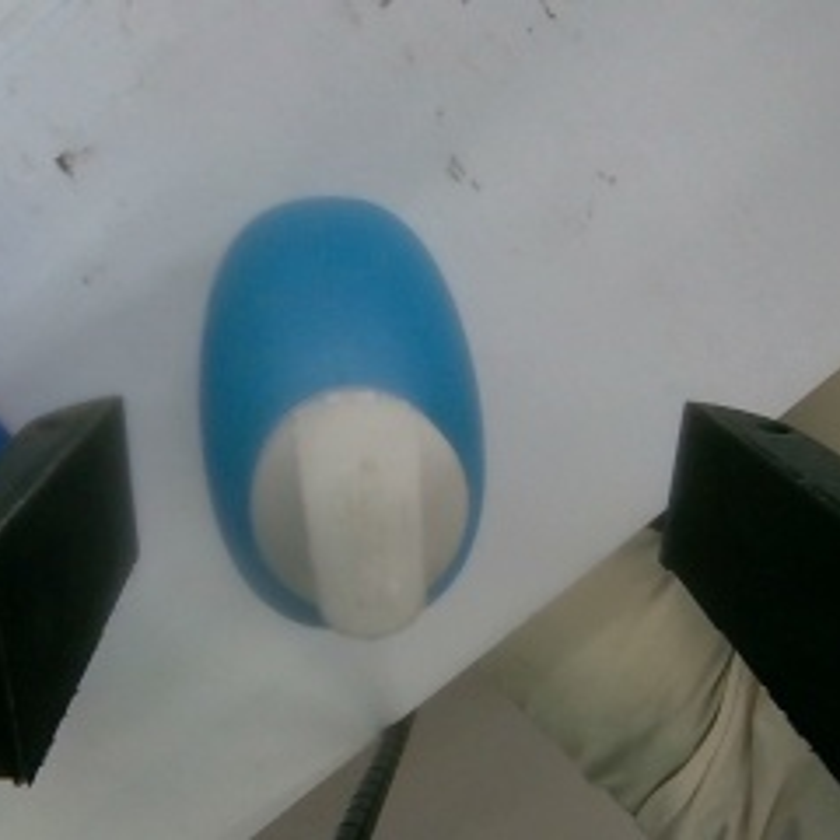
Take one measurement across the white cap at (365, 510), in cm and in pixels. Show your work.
Physical size ≈ 3.2 cm
Opposite edges: (280, 426), (434, 579)
Apparent size = √((434 − 280)² + (579 − 426)²) = 217 px
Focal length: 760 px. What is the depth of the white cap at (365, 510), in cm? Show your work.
Distance = focal length × physical size ÷ apparent size = 760 × 3.2 ÷ 217 = 11.2 cm
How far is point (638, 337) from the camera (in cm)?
30.0
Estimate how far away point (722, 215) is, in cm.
29.4
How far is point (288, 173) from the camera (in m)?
0.283
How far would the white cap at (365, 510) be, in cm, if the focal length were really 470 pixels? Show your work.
Distance = focal length × physical size ÷ apparent size = 470 × 3.2 ÷ 217 = 6.9 cm
